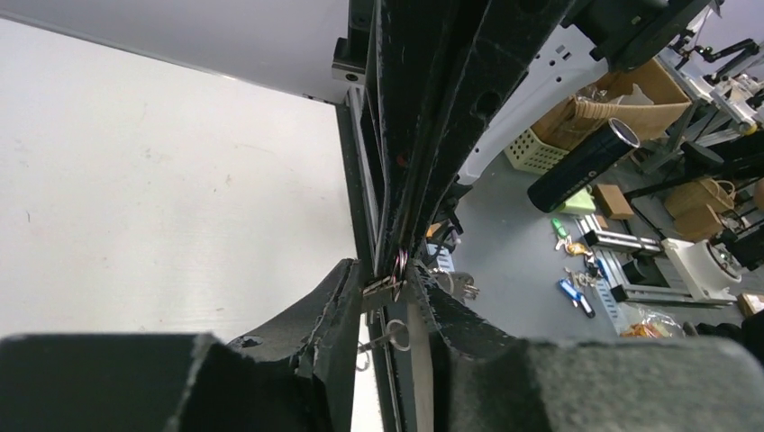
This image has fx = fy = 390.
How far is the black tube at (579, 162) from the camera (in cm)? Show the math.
Actual size ≈ 6.3 cm
Edge pixels: (571, 152), (592, 179)
Size in the image = √((592 - 571)² + (179 - 152)²) = 34 px
Distance = focal length · actual size / size in the image = 390 · 6.3 / 34 = 72.3 cm
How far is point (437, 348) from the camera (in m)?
0.07
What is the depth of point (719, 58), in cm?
254.6
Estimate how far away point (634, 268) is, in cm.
82.1
